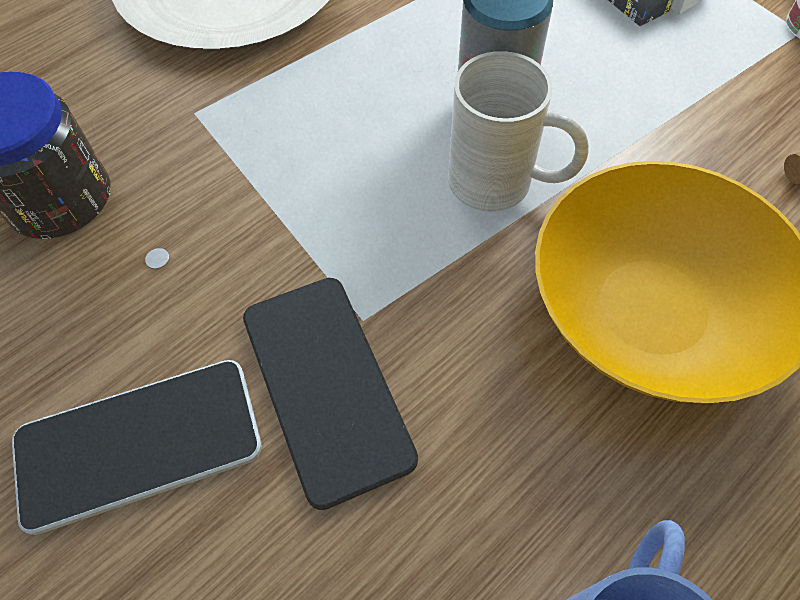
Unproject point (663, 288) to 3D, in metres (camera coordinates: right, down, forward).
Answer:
(0.198, -0.009, 0.516)

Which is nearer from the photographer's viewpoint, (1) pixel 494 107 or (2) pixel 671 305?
(2) pixel 671 305

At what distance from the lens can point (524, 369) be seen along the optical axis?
1.610 ft

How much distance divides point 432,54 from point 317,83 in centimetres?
11.2

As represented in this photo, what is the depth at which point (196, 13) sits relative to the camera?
676 mm

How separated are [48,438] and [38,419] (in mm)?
18

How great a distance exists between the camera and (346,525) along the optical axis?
17.33 inches

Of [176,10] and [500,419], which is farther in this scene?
[176,10]

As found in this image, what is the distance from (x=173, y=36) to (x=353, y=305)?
0.330m

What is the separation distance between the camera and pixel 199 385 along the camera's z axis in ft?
1.575

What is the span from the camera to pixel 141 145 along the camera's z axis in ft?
1.965

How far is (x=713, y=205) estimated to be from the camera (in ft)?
1.688

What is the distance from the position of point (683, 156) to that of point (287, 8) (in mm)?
396

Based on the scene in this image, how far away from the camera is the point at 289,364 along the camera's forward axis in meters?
0.486

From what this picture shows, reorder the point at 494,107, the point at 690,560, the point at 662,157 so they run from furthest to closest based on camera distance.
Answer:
the point at 662,157 > the point at 494,107 > the point at 690,560

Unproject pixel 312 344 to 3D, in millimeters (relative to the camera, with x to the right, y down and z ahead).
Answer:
(-63, 32, 494)

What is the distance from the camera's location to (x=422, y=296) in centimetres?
52.1

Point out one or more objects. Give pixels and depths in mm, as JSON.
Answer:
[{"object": "bowl", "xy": [673, 281], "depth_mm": 519}, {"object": "coin", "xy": [157, 258], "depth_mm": 539}]
